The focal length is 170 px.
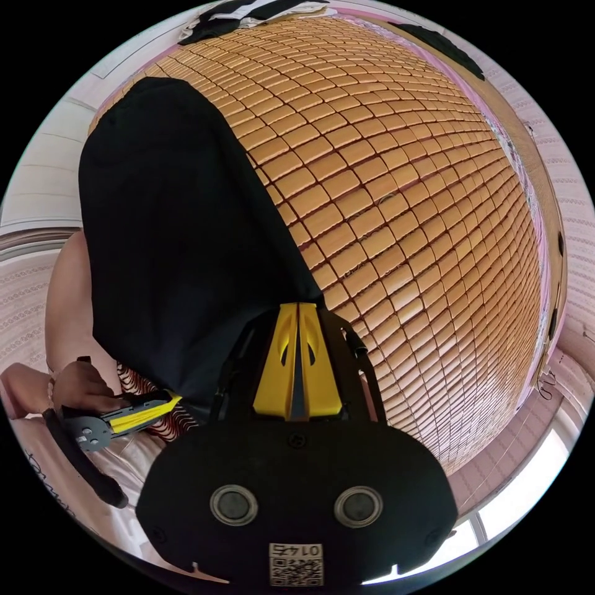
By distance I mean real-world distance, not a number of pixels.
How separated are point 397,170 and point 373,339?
0.676 ft

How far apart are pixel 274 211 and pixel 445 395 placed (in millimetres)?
402

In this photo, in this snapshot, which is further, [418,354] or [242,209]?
[418,354]

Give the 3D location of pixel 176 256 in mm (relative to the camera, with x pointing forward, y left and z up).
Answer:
(158, 133, 52)

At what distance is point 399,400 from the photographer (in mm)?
223

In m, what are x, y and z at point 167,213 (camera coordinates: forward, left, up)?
(0.146, 0.147, 0.101)

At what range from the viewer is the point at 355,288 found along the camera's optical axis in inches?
7.09

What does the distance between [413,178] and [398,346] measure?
212mm

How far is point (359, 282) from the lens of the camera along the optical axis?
0.588 feet

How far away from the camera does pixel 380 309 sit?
18.7cm

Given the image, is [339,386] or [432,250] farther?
[432,250]

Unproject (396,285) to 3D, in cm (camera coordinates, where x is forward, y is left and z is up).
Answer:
(18.2, -11.1, 2.1)

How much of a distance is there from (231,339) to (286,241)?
0.390 feet

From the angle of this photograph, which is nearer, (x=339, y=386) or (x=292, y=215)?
(x=339, y=386)

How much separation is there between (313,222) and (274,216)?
3.8cm

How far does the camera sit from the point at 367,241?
0.170 metres

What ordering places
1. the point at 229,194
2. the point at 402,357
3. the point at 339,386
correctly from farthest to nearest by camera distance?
the point at 402,357, the point at 229,194, the point at 339,386

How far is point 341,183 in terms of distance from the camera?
154 mm

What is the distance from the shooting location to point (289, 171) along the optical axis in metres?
0.150

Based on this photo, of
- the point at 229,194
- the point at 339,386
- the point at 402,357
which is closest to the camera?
the point at 339,386

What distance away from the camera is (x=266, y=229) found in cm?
15.7

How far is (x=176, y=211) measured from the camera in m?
0.147

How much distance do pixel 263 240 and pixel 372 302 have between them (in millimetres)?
133
